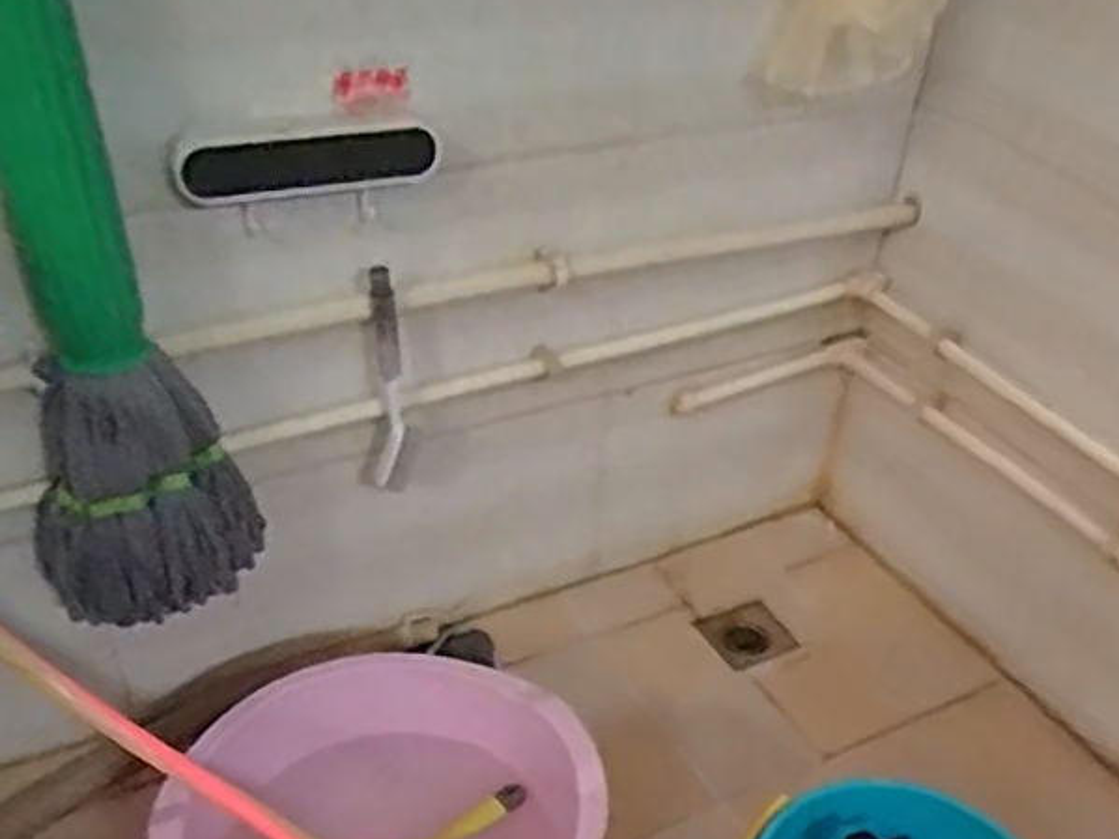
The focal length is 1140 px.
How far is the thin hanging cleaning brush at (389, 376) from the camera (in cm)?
114.6
